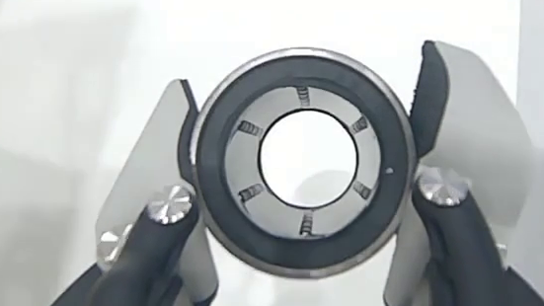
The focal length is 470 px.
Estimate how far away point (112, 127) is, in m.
0.295
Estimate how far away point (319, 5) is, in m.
0.313
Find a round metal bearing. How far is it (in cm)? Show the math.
Position in the image: (278, 236)
Opposite edges: (281, 51), (328, 275)
Size in pixels = sqrt((328 - 281)**2 + (275 - 51)**2) = 229 px
Actual size ~ 5.2 cm
Depth = focal length * actual size / size in pixels = 470 * 5.2 / 229 = 10.7 cm
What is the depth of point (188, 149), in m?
0.108
